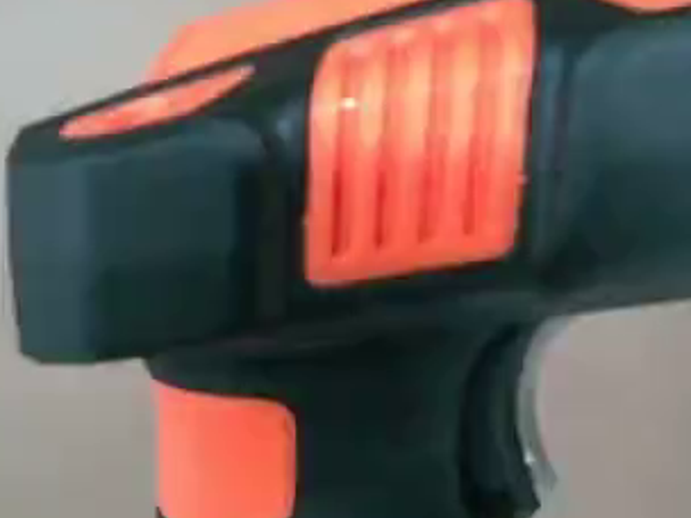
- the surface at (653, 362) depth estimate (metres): 0.366
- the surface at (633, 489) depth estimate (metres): 0.372
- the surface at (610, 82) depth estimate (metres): 0.080
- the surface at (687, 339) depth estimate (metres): 0.361
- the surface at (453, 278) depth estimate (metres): 0.087
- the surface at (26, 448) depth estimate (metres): 0.452
